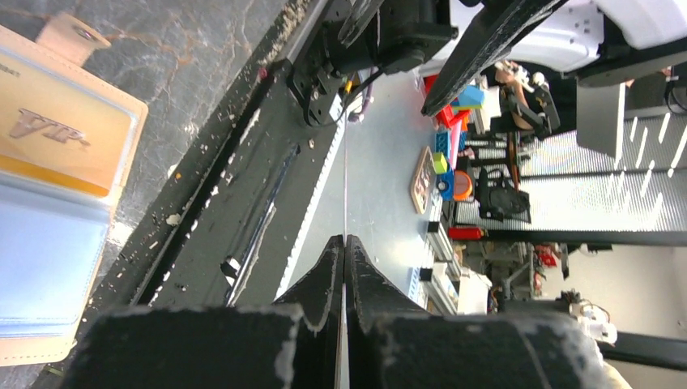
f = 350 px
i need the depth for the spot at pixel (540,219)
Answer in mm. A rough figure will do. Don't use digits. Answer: four thousand eighty-one millimetres
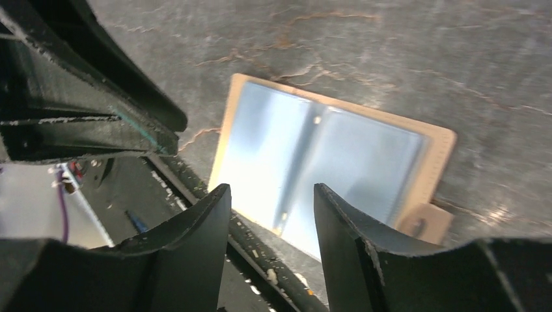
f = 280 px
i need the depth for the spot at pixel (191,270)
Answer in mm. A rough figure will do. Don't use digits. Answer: seventy-seven millimetres
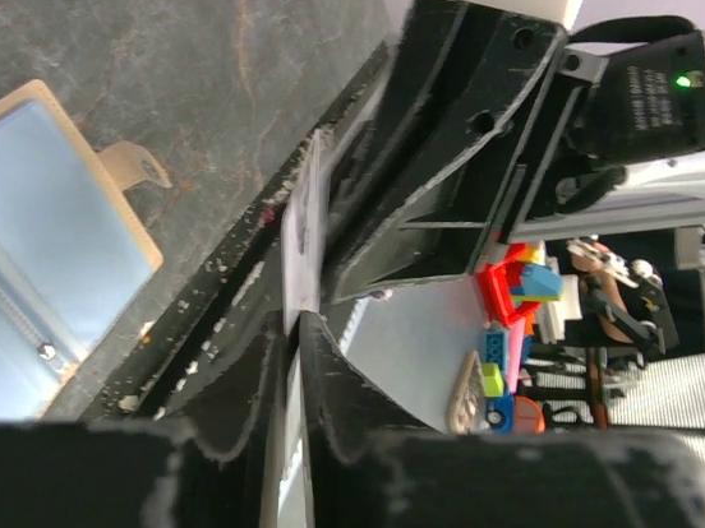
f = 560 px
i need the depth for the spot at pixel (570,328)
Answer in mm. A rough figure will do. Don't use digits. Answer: one thousand five hundred eighty millimetres
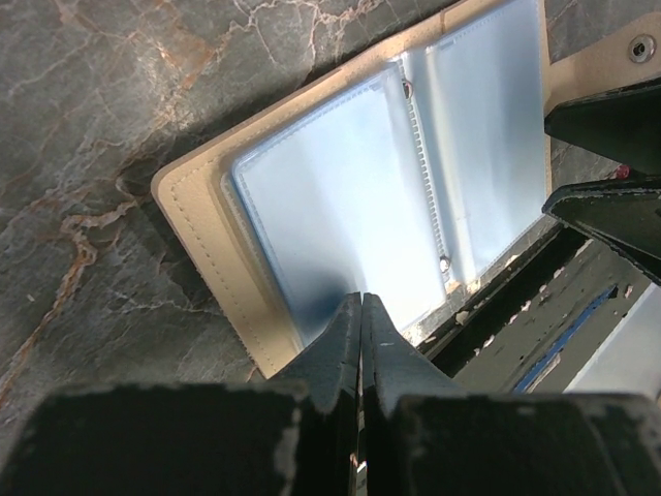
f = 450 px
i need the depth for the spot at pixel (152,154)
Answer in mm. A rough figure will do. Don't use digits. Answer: one hundred five millimetres
